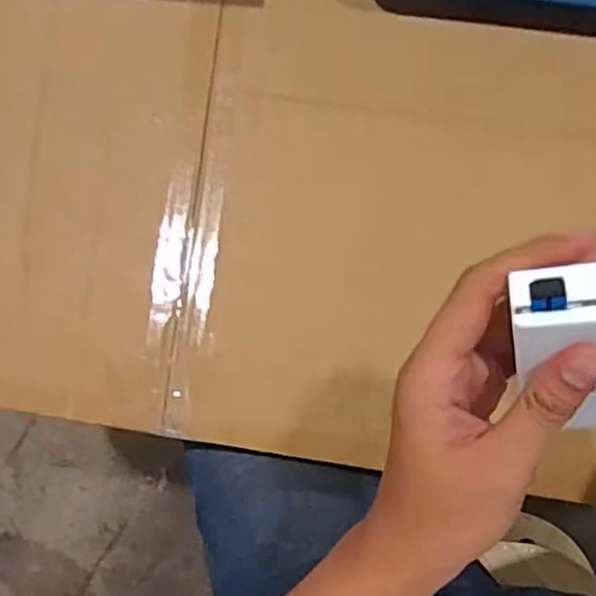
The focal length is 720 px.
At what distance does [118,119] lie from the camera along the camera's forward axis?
63.5 centimetres

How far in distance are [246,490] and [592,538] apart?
0.850 meters

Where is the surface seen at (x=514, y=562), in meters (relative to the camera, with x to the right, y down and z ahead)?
(0.272, 0.334, 0.842)

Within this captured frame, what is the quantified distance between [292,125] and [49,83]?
0.203 m

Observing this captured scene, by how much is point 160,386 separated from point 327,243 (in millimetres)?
172

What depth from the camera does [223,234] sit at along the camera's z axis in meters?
0.601

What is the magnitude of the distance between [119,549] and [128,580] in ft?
0.201

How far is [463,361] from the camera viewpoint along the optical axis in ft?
0.919

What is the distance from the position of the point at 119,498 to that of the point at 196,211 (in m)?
0.918

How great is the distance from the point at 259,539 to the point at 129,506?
2.914ft

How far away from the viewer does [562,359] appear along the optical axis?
255 millimetres

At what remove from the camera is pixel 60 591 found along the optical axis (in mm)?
1350

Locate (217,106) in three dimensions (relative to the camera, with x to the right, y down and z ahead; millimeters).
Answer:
(-55, -140, 610)

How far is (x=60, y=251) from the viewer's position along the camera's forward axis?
2.065ft

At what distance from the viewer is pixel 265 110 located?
0.599m

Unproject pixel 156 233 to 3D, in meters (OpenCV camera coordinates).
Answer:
(-0.104, -0.044, 0.610)

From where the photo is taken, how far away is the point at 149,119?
62.4cm

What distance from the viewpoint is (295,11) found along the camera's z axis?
60.5 cm
